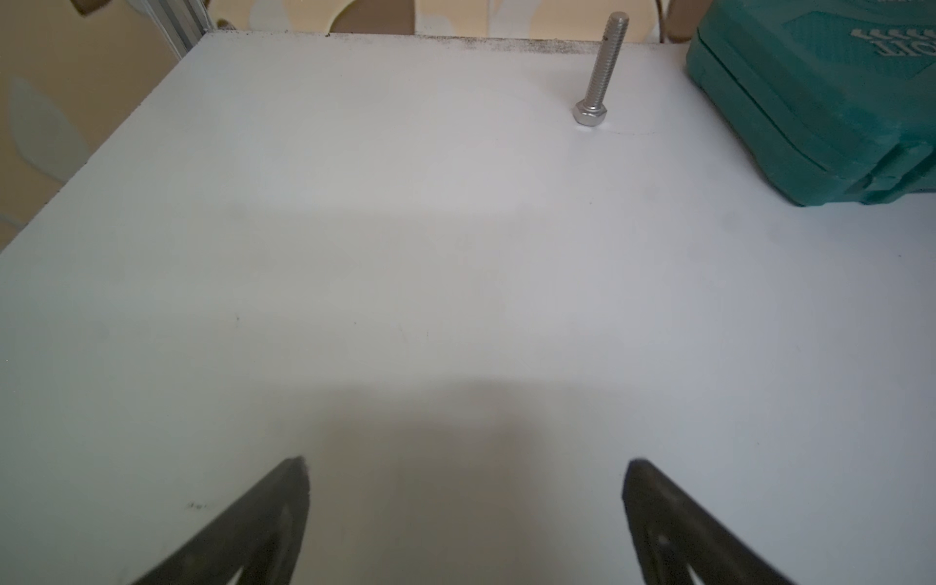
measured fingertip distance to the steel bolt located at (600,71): 256 millimeters
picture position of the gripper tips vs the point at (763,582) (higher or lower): higher
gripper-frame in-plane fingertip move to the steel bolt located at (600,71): 95 millimeters to the right, 113 millimeters up
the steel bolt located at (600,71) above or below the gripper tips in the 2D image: above
